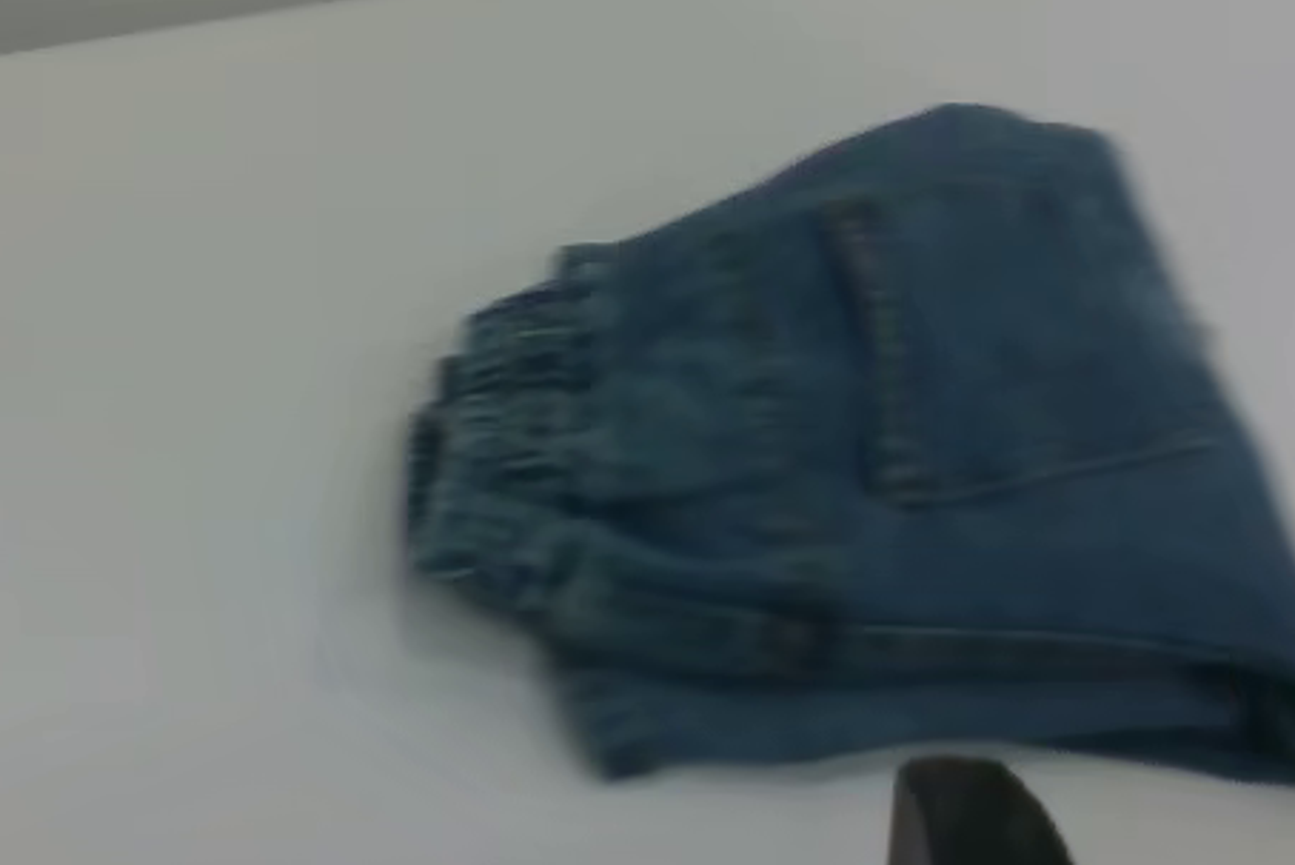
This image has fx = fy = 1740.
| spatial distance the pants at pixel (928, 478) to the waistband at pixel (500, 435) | 137 millimeters |
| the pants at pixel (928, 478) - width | 284 millimeters |
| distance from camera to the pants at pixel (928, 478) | 558 millimeters |
